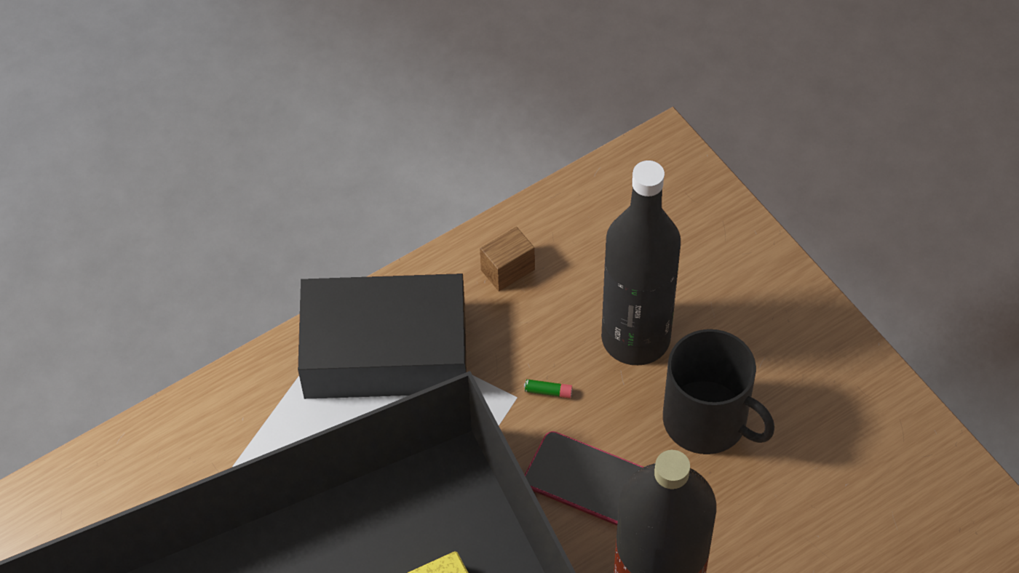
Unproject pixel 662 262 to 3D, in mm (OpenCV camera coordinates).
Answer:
(153, -24, 1935)

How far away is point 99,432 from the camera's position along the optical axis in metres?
2.058

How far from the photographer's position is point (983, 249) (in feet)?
9.695

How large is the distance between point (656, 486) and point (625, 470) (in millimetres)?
321

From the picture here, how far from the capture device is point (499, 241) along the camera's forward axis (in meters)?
2.126

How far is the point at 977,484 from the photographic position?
200.9 centimetres

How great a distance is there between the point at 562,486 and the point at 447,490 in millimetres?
119

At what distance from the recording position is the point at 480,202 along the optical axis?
9.898ft

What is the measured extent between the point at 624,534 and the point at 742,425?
31.0 cm

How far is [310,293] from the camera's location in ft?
6.804

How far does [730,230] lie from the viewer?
2187 mm

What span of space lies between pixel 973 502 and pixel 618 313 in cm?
41.5

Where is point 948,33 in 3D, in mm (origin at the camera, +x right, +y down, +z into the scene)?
(723, -416, 3186)

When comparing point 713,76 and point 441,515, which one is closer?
point 441,515

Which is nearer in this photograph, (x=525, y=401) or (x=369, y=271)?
(x=525, y=401)

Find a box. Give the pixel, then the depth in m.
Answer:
(380, 334), 2.044 m

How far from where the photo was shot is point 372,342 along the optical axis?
80.30 inches

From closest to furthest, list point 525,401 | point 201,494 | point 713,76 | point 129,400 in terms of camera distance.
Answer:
1. point 201,494
2. point 525,401
3. point 129,400
4. point 713,76
